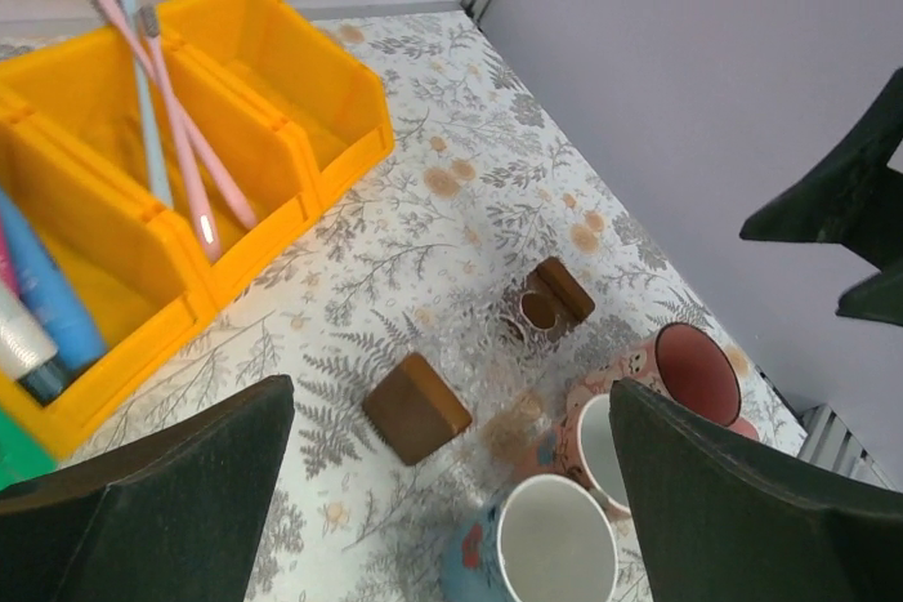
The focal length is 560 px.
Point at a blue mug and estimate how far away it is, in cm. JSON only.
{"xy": [531, 554], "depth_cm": 35.7}
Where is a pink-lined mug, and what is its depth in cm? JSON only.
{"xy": [679, 364], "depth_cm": 45.3}
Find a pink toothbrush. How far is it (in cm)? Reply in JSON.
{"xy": [242, 212], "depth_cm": 42.0}
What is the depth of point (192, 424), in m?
0.11
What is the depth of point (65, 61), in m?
0.34
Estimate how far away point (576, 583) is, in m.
0.33
